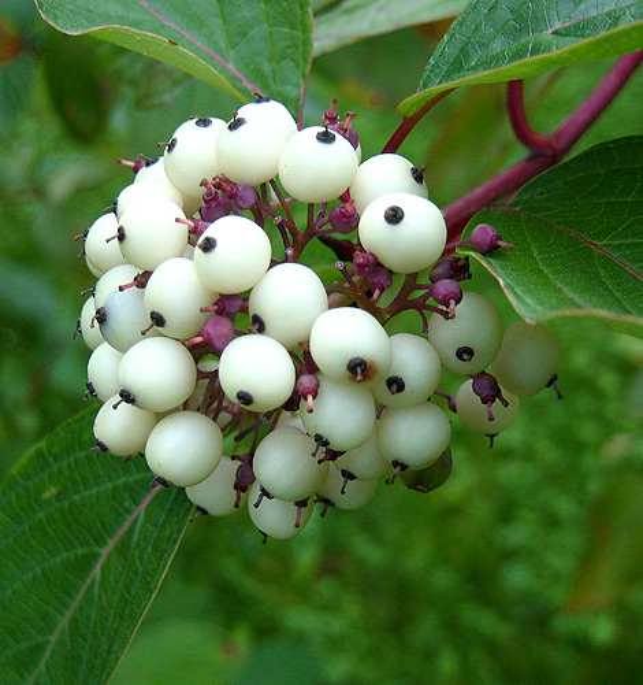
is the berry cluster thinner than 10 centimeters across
yes
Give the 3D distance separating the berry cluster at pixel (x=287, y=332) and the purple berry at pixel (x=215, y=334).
The distance separating the berry cluster at pixel (x=287, y=332) and the purple berry at pixel (x=215, y=334) is roughly 0.7 centimeters.
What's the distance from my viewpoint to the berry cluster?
The estimated depth of the berry cluster from the camera is 11.6 centimeters.
